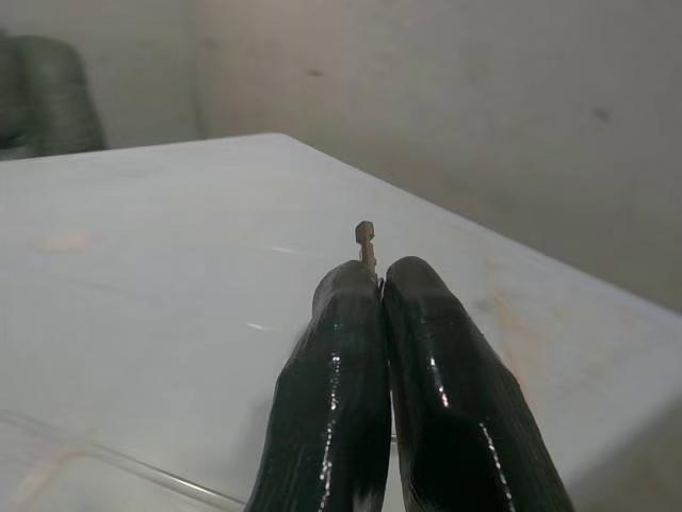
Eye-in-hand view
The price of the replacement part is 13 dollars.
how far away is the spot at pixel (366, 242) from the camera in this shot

14.1 centimeters

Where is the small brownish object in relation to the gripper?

The small brownish object is between the tips of the gripper's two fingers.

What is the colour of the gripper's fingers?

Black

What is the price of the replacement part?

13 dollars

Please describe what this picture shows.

The picture shows two glossy black gripper fingers holding a small brownish object above a white surface, with a plain greyish wall in the background.

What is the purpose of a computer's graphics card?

A graphics card processes and renders images for output to a display.

